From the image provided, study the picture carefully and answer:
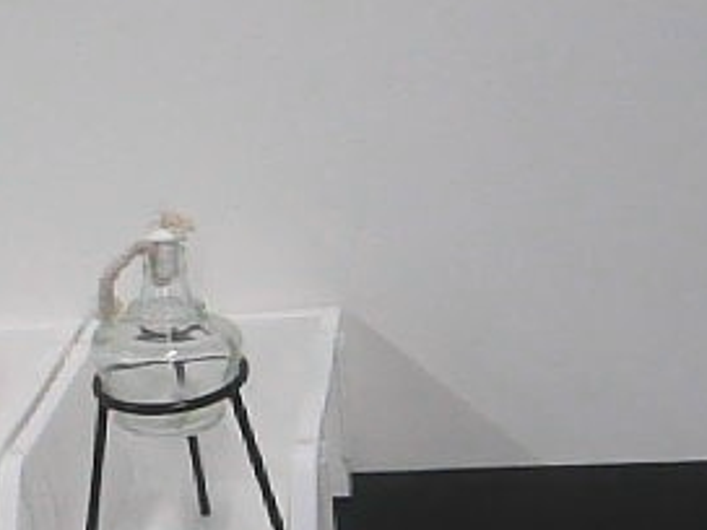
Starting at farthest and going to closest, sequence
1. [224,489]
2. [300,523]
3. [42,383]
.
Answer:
1. [224,489]
2. [42,383]
3. [300,523]

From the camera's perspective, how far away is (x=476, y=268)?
76.3 cm

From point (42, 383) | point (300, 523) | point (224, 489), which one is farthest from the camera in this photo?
point (224, 489)

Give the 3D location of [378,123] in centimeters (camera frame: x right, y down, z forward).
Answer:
(1.3, -8.0, 73.7)

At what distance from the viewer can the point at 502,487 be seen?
78.1cm

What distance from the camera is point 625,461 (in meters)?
0.798

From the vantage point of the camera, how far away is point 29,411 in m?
0.668

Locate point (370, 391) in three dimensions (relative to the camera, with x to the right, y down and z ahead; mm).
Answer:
(10, 78, 794)

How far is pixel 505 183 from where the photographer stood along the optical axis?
74.6 cm

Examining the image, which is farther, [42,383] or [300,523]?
[42,383]

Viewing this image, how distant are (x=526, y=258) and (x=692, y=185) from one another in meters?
0.098

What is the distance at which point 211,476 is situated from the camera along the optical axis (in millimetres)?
757

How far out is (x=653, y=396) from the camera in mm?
785

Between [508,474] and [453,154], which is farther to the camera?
[508,474]

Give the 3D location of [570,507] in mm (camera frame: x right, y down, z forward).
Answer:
(125, 142, 753)

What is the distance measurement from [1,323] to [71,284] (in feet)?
0.182

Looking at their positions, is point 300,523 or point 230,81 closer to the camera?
point 300,523

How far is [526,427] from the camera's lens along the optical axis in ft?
2.612

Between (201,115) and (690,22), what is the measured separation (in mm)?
268

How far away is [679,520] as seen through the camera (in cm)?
73.3

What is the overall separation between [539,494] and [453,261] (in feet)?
0.486

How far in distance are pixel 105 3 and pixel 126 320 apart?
192 millimetres

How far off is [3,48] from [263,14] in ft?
0.494
